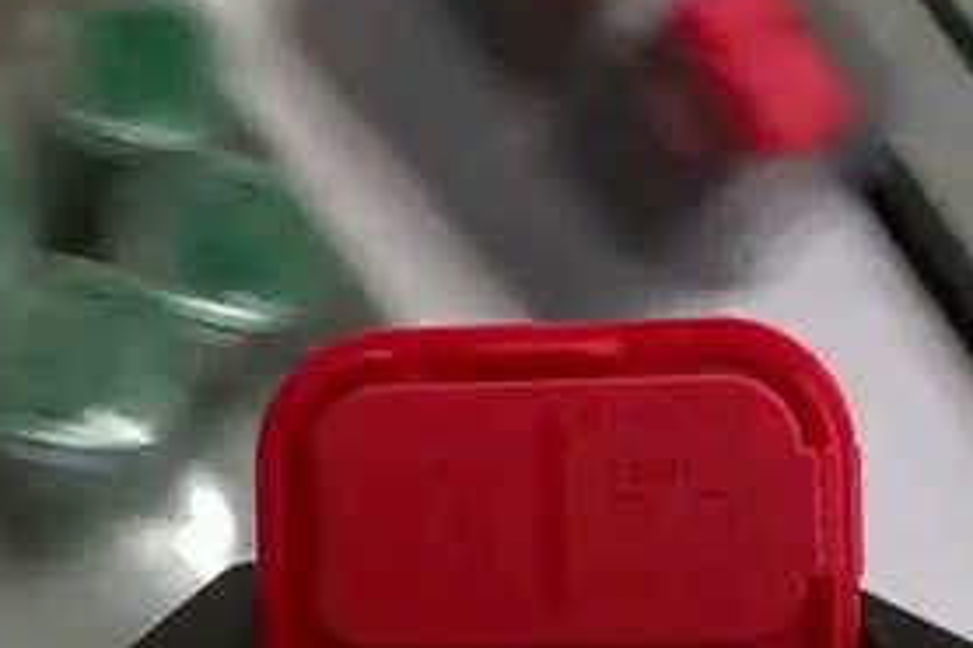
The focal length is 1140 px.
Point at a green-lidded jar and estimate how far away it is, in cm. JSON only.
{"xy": [134, 103], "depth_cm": 27.0}
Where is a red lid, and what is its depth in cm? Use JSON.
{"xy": [554, 499], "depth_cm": 8.6}
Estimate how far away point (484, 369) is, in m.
0.089
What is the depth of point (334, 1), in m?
0.432
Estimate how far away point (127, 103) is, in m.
0.269
